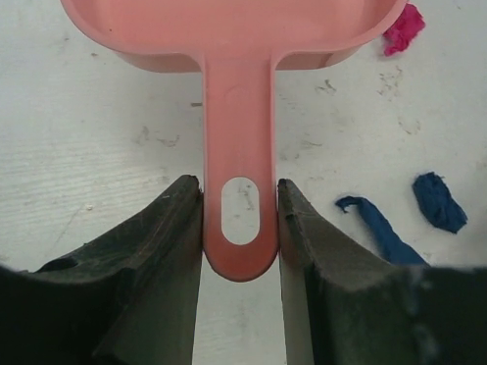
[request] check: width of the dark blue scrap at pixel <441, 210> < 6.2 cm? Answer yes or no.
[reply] yes
